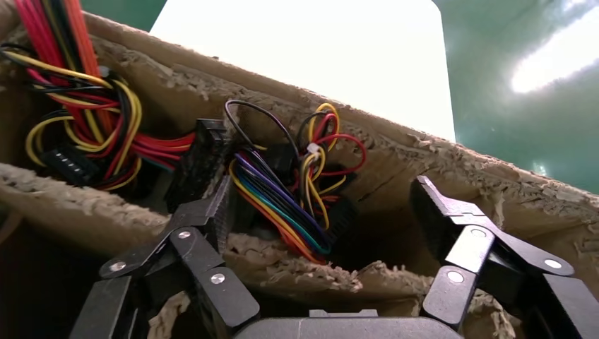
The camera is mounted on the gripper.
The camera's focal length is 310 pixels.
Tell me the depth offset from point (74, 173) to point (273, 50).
369 mm

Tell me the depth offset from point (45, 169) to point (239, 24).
371 mm

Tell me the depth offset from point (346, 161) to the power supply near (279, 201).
-46 mm

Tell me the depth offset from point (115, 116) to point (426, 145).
31 mm

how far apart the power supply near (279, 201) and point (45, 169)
129 mm

